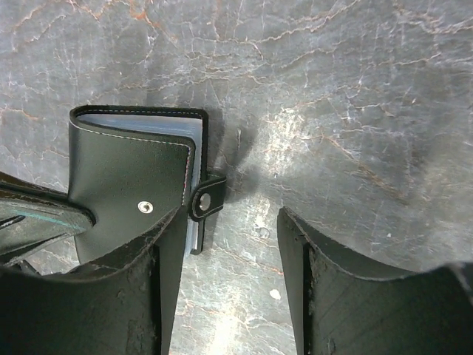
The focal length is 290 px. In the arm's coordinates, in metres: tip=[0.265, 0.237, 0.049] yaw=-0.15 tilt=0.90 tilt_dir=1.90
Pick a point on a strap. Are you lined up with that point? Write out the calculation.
Strap: pixel (205, 200)
Going straight down, the gripper lands at: (261, 200)
Error right in the picture ≈ -0.022 m
Error up in the picture ≈ 0.004 m
Picture right, in the arm's axes = (cos(yaw), sin(yaw)) = (cos(-0.15), sin(-0.15)) = (0.989, -0.149)
Picture up, in the arm's axes = (-sin(yaw), cos(yaw)) = (0.149, 0.989)
Move = error right * picture right + error up * picture up = -0.022 * (0.989, -0.149) + 0.004 * (0.149, 0.989) = (-0.021, 0.007) m
New position = tip + move = (0.265, 0.237) + (-0.021, 0.007) = (0.244, 0.244) m
Distance to move = sqrt((-0.021)^2 + 0.007^2) = 0.022 m
Lined up (within 0.02 m)? 0.022 >= 0.02, so no
